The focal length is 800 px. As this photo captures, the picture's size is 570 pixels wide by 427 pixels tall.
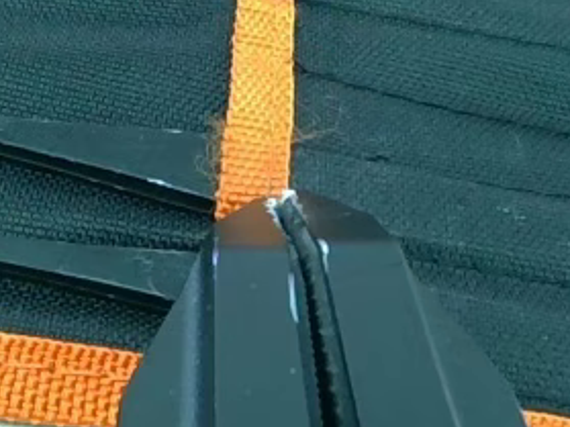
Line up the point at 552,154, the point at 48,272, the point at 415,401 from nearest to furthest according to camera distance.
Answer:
1. the point at 415,401
2. the point at 48,272
3. the point at 552,154

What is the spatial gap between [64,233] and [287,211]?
0.03 meters

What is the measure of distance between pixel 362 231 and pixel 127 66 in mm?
56

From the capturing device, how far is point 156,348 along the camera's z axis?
2.80 inches

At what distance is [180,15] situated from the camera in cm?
13.0

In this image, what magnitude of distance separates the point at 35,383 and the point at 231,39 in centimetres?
6.2

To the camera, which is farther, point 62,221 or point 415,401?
point 62,221

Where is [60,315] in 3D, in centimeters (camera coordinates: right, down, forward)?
(-2.8, 1.3, 9.9)

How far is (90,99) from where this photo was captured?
0.386 ft

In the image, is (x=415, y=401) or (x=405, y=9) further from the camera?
(x=405, y=9)

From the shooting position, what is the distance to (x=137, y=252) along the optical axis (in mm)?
104

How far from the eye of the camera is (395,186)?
0.387ft

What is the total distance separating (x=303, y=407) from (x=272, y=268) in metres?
0.02

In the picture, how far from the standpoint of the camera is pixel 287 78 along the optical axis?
0.13 meters

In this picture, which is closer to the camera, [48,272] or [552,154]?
[48,272]

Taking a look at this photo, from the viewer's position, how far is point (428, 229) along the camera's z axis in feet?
0.37

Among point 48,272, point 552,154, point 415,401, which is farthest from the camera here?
point 552,154

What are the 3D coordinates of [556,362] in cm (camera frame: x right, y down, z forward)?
(3.4, 1.9, 10.7)

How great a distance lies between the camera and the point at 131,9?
130 millimetres

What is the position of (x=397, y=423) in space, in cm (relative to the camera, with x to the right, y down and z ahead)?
(0.8, 1.6, 6.2)

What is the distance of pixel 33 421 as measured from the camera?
93 millimetres

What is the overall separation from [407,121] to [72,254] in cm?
5.5

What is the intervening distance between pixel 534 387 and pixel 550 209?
0.03m
